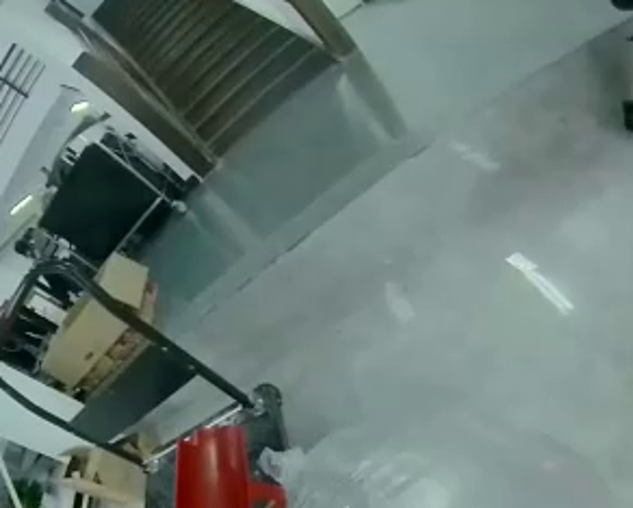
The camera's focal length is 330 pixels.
The camera sees the surface at [111, 491] at a depth of 85.1 cm.
Looking at the surface at [59, 265] and the surface at [24, 459], the one further back is the surface at [24, 459].
Between the surface at [319, 341] and the surface at [59, 265], the distance is 84.0 cm.
From where the picture was taken, the surface at [172, 103] is about 312.4 cm away.
